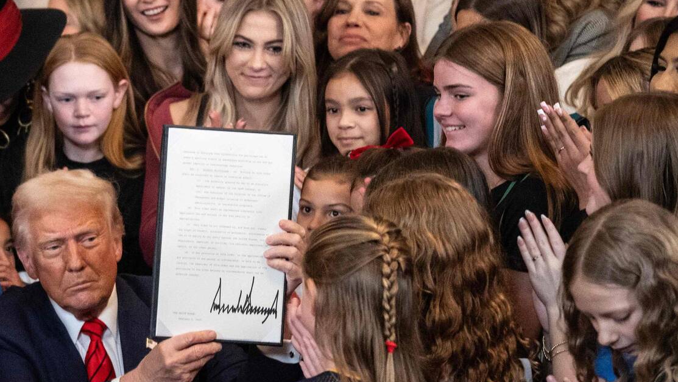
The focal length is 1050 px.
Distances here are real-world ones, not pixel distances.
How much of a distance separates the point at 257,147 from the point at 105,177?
1940mm

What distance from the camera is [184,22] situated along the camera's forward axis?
520 cm

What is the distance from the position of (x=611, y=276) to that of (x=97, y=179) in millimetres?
1763

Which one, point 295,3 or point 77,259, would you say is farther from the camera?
point 295,3

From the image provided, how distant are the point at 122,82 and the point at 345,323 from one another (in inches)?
105

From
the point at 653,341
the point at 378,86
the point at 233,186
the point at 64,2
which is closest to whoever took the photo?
the point at 653,341

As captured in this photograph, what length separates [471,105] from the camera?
12.1 ft

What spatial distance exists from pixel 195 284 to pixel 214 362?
0.58 m

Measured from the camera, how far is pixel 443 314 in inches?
105

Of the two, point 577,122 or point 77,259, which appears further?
point 577,122

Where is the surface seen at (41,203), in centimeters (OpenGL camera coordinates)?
(-96, -4, -335)

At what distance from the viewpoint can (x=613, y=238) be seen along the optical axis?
2.56m

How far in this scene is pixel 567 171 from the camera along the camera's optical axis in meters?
3.43

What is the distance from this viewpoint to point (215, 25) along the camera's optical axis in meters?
5.05

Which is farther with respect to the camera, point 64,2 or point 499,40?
point 64,2

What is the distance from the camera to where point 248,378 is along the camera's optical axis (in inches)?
126

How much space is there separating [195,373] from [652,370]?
1320 millimetres

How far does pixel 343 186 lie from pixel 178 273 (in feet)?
3.19

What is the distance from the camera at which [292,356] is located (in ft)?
10.7

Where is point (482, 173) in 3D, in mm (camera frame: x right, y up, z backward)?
(441, 54, -3238)

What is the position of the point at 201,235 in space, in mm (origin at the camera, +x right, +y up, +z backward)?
(-389, -125, -2969)

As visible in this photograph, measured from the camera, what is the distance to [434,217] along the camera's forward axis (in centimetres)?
276

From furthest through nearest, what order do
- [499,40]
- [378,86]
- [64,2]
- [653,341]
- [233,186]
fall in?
[64,2] → [378,86] → [499,40] → [233,186] → [653,341]
